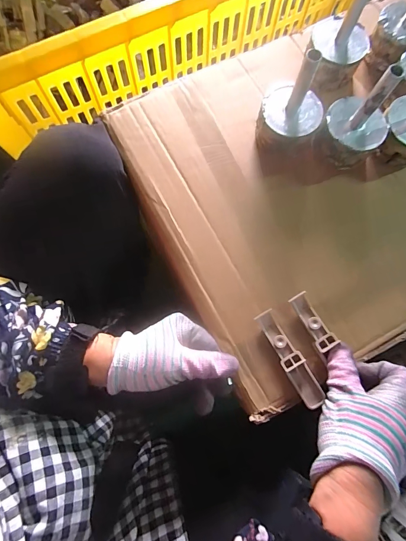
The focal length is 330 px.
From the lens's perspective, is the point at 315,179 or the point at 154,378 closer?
the point at 154,378

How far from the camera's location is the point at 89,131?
0.335 meters

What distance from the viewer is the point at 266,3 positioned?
0.509m

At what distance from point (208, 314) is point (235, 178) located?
0.151m

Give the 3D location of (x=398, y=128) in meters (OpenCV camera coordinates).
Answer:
(0.203, -0.148, 0.341)

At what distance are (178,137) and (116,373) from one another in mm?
255

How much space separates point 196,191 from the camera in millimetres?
356

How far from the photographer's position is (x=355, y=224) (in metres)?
0.361

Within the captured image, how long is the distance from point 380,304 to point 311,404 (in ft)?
0.405

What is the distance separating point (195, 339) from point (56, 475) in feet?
0.538

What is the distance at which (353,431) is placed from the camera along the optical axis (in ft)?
0.832

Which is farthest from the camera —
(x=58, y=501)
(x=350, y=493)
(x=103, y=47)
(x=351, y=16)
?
(x=103, y=47)

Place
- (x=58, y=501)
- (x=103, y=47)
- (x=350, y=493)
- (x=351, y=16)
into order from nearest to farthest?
(x=350, y=493)
(x=58, y=501)
(x=351, y=16)
(x=103, y=47)

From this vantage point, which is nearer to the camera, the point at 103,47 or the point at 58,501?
the point at 58,501

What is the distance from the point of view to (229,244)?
0.358m

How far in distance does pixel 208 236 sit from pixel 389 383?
20.9 cm

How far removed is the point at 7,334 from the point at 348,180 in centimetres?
37.2

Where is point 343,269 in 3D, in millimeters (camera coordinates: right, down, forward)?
(148, -1, 350)

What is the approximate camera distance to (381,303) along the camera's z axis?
0.340 m

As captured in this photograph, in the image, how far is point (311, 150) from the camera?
358mm

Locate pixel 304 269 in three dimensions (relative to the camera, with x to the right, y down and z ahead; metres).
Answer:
(0.107, -0.001, 0.351)

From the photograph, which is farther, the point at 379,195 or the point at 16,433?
the point at 379,195

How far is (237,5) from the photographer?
1.577 ft
